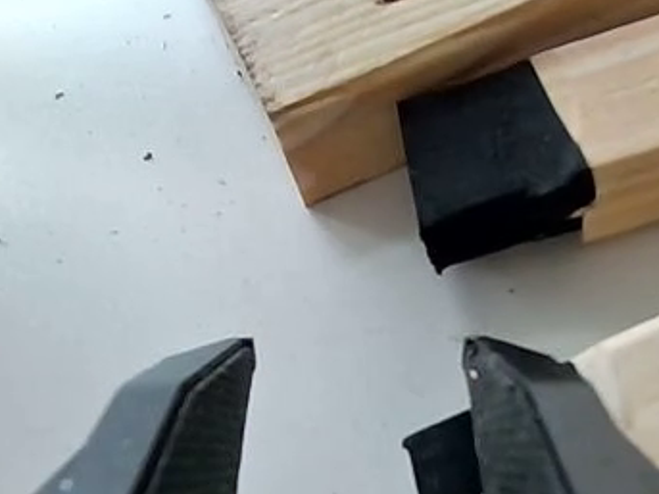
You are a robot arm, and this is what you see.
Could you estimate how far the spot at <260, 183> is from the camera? 0.139 meters.
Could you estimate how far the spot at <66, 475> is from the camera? 0.063 meters.
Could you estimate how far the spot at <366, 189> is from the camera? 0.131 meters.
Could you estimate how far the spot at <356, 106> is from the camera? 0.120 meters.
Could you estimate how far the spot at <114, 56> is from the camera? 0.180 meters.
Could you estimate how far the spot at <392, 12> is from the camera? 0.124 meters.
